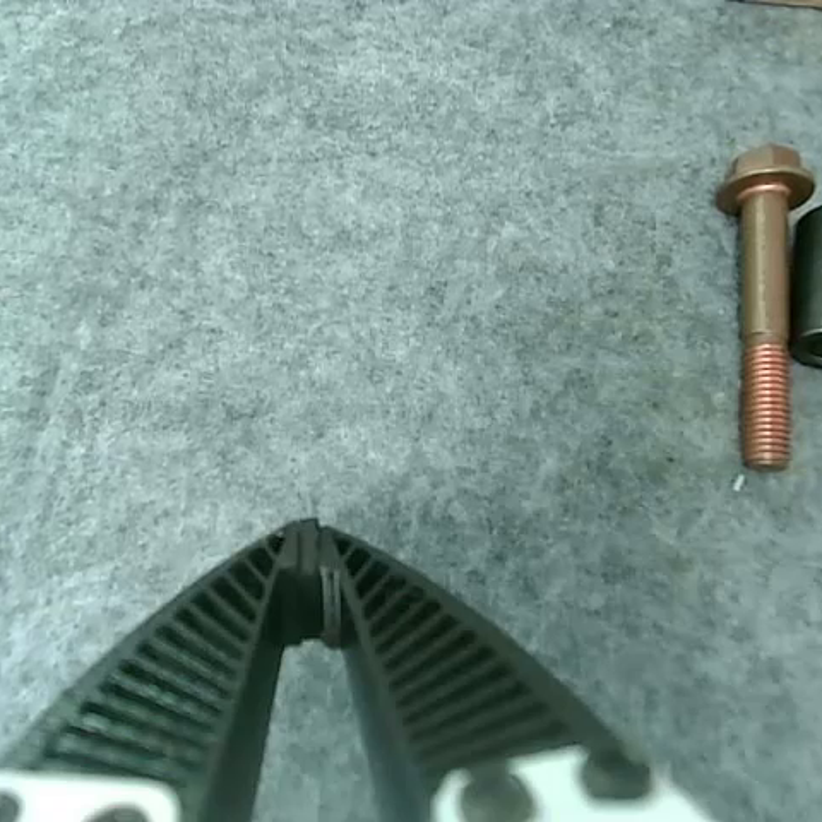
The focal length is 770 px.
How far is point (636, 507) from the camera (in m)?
0.167
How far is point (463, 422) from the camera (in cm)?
17.1
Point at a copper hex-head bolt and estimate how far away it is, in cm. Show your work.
Pixel: (769, 184)
Edge pixels: (742, 452), (769, 145)
Apparent span = sqrt((769 - 742)^2 + (452 - 145)^2) = 308 px
Real span ≈ 7.2 cm
Depth = focal length * real span / apparent span = 770 * 7.2 / 308 = 18.0 cm
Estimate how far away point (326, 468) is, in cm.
16.6
